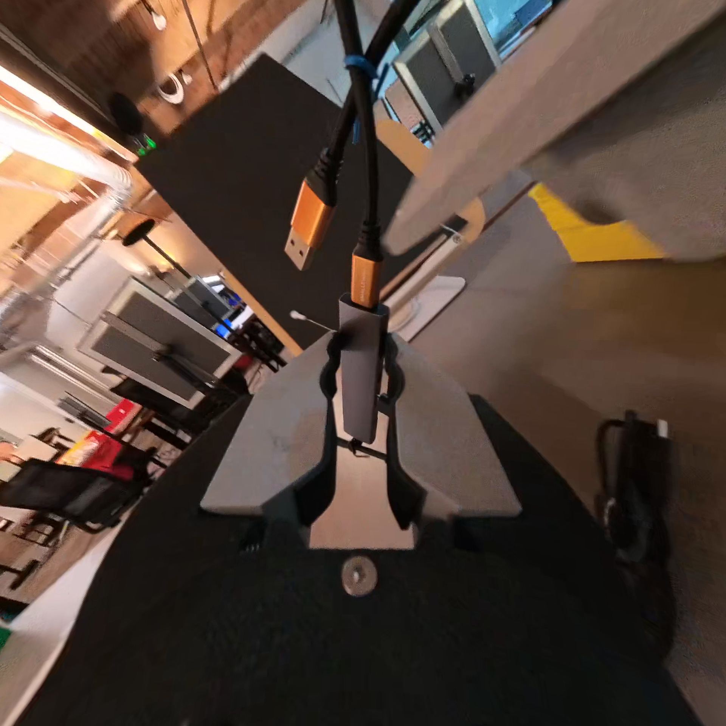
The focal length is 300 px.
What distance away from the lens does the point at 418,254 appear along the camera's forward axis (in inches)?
16.59

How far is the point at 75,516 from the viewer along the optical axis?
211.8 cm

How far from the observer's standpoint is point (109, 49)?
130.38 inches

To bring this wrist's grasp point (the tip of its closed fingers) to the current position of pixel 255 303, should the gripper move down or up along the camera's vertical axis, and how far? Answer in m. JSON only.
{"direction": "up", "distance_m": 0.068}

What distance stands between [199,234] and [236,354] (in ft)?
1.465

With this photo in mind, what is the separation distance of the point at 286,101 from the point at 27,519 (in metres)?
3.532

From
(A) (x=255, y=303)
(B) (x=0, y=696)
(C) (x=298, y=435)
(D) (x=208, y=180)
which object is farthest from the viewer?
(B) (x=0, y=696)

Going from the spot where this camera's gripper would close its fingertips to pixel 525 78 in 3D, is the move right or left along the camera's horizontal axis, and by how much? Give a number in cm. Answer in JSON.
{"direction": "right", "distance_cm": 3.0}

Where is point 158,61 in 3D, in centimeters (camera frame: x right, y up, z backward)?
(-250.7, 368.8, -373.0)

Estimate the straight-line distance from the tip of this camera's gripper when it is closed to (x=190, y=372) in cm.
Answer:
80.2

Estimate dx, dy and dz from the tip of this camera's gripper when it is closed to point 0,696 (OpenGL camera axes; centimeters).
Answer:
(-64.7, -61.1, -39.2)

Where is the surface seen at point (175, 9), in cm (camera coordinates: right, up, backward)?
(-217.2, 410.1, -353.1)

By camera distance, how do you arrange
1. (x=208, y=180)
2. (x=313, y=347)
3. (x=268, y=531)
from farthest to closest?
(x=208, y=180), (x=313, y=347), (x=268, y=531)

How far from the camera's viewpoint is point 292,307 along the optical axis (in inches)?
16.63

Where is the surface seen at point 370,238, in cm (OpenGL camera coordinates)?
(0.3, 4.4, -10.8)

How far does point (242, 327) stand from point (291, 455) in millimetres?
2455

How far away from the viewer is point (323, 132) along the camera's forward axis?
17.80 inches

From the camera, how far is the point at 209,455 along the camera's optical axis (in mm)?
75

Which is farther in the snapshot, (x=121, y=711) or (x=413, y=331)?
(x=413, y=331)

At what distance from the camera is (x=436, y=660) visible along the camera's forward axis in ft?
0.136

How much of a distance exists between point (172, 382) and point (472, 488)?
95.0 centimetres

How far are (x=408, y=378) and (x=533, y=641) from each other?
0.222 feet

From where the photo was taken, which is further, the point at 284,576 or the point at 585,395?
the point at 585,395

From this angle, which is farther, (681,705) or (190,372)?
(190,372)

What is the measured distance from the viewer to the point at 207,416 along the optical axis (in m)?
2.204

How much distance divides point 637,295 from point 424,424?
32.0 cm

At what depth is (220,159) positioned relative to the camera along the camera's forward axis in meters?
0.470
